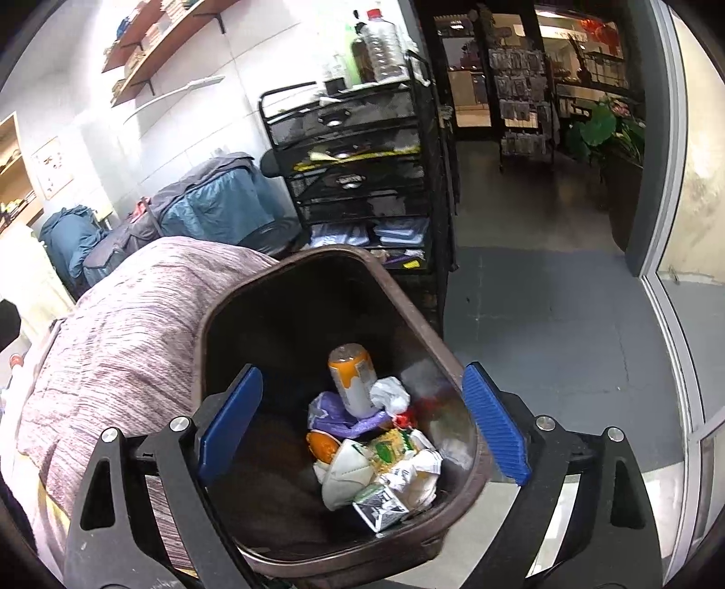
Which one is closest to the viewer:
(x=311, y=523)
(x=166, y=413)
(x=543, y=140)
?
(x=166, y=413)

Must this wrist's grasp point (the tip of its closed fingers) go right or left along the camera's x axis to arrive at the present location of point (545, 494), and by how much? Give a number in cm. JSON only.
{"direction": "right", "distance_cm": 4.0}

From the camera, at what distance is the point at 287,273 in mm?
317

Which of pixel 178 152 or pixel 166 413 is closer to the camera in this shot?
pixel 166 413

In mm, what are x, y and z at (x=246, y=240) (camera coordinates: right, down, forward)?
(-429, -191, 944)

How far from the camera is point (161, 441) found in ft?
0.177

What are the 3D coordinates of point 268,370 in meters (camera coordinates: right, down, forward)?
(-0.133, 0.108, 0.362)

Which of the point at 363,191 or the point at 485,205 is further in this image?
the point at 485,205

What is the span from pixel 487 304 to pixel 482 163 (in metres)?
1.931

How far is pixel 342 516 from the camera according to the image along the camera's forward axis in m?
0.296

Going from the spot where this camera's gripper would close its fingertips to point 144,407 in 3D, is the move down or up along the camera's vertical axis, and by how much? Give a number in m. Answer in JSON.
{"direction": "down", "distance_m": 0.060}

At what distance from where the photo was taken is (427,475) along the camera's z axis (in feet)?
1.037

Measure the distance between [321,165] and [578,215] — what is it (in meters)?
1.690

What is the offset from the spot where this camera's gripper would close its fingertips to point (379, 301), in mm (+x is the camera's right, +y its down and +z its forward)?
(15, -28, 151)

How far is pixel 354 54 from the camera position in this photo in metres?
0.448

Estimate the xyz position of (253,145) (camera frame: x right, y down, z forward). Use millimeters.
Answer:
(-520, -688, 1101)

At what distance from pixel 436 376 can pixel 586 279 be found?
1236 mm

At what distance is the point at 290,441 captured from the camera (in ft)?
1.195

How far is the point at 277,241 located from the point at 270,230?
119 mm

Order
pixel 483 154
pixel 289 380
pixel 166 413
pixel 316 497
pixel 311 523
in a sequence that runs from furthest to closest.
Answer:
pixel 483 154 → pixel 289 380 → pixel 316 497 → pixel 311 523 → pixel 166 413

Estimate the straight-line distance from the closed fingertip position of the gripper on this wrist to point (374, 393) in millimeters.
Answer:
263

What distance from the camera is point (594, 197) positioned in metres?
1.473

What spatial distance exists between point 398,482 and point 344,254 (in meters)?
0.294

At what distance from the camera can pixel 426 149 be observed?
48.8 cm

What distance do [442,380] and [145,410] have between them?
0.797 feet

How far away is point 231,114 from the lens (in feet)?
3.285

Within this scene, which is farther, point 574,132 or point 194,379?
point 574,132
